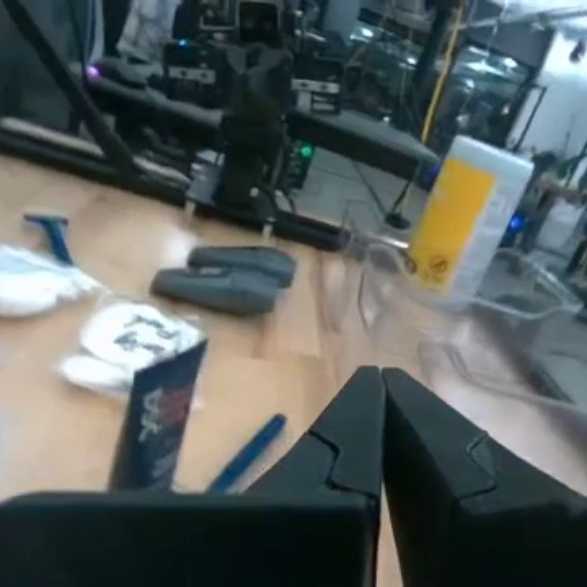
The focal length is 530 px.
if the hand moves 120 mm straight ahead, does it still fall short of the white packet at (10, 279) Yes.
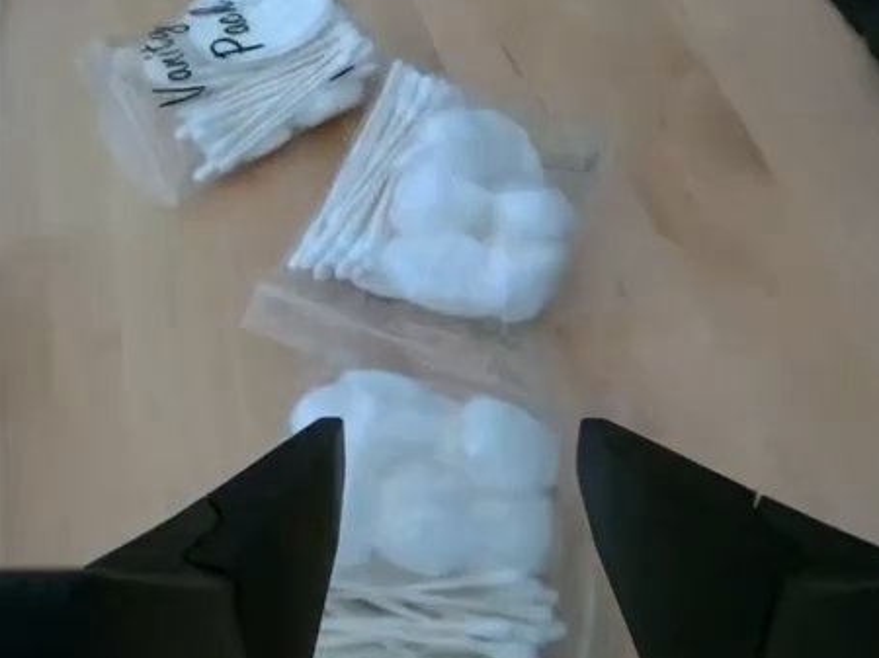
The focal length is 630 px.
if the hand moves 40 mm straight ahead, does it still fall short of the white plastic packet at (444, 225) Yes.
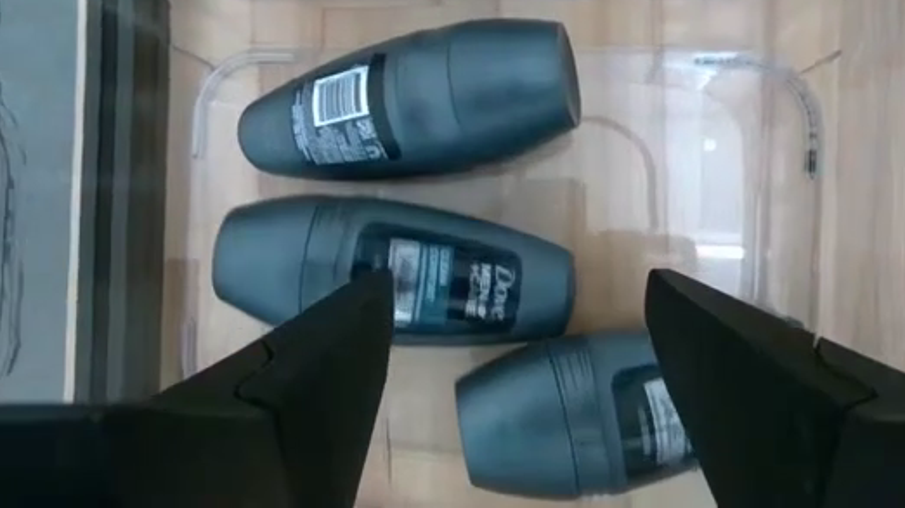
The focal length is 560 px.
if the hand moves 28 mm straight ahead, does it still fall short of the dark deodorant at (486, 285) Yes.
